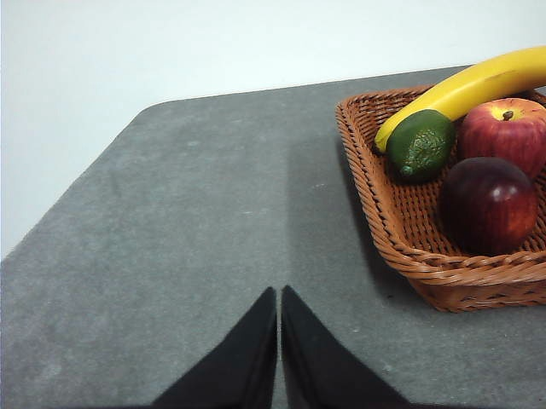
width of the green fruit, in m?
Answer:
I'd put it at 0.053 metres.
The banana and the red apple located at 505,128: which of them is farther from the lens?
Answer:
The farther one is the banana.
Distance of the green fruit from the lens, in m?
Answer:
That's 0.335 metres.
